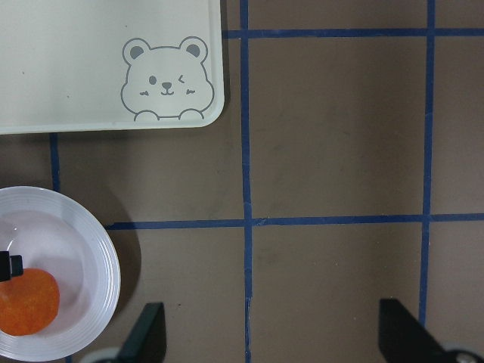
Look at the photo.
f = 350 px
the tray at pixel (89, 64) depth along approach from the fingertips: 12 in
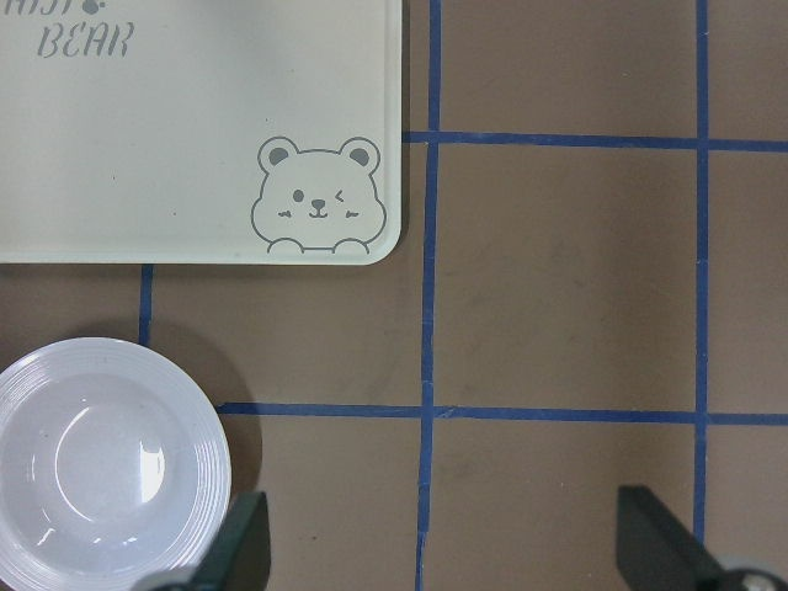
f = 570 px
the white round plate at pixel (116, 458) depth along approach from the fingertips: 12 in
